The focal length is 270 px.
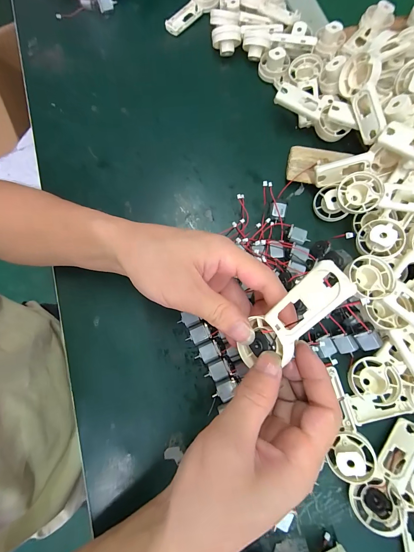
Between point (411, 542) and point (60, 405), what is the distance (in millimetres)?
380

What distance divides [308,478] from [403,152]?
28.5 cm

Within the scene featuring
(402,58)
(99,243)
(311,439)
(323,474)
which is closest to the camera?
(311,439)

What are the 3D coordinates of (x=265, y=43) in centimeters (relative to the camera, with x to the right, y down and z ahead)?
(7.6, -30.2, 34.9)

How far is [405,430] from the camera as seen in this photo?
0.841 ft

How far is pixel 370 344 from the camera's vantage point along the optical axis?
258mm

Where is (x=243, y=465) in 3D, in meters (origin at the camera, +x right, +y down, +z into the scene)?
(0.019, 0.101, 0.150)

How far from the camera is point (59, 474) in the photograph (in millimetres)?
344

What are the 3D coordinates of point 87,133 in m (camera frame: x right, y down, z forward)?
(-0.159, -0.189, 0.352)

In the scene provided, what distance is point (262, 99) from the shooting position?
0.357 m

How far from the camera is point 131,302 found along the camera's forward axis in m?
0.294

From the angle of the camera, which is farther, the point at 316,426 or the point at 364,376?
the point at 364,376

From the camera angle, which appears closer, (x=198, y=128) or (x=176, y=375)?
(x=176, y=375)

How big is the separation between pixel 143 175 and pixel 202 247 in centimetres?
20.2

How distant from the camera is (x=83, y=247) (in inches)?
8.81

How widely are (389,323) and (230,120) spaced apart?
29.3cm

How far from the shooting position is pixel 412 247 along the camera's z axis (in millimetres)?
262

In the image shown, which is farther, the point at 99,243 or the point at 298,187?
the point at 298,187

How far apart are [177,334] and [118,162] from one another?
228 mm

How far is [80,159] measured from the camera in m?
0.346

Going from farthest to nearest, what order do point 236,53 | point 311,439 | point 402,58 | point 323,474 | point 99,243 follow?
1. point 236,53
2. point 402,58
3. point 323,474
4. point 99,243
5. point 311,439

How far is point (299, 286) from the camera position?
16.6cm

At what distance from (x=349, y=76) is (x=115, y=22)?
353 millimetres
